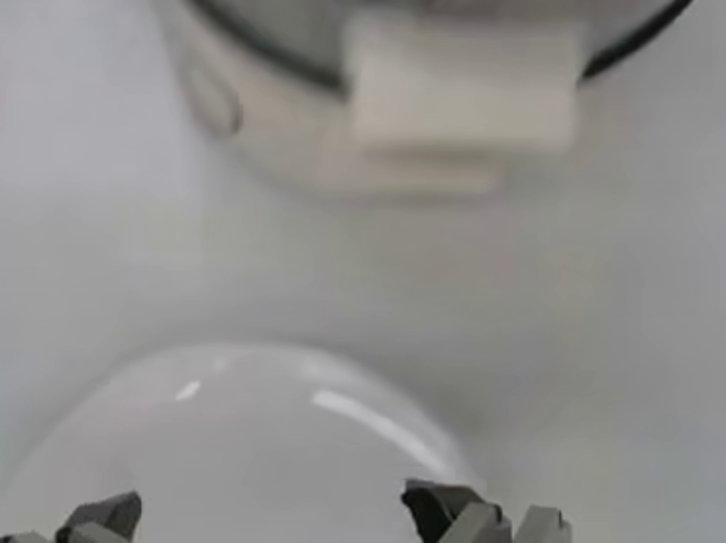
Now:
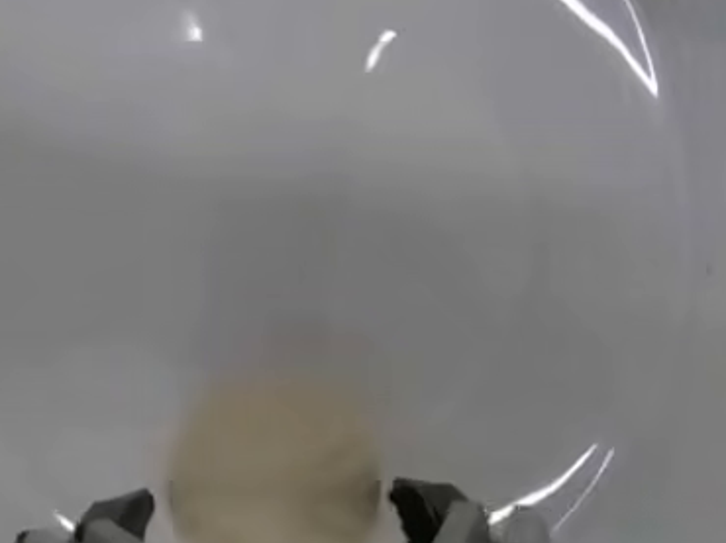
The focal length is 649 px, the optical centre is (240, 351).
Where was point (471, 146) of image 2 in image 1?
[357, 533]
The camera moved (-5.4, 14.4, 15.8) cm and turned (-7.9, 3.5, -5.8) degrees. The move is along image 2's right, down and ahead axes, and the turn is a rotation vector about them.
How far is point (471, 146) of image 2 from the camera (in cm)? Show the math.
Match in image 1: (357, 533)
Lens distortion: small
With the camera's turn undone = (357, 533) rotated by (7.9, -3.5, 5.8) degrees = (300, 447)
Disparity in y = 447 − 146 = 301 px
Pixels from centre = 447 − 351 = 96 px
Depth = (focal length × move down − pixels from centre × move ahead) ÷ disparity = (649 × 14.4 − 96 × 15.8) ÷ 301 = (9345.6 − 1516.8) ÷ 301 = 7828.8 ÷ 301 = 26.0 cm
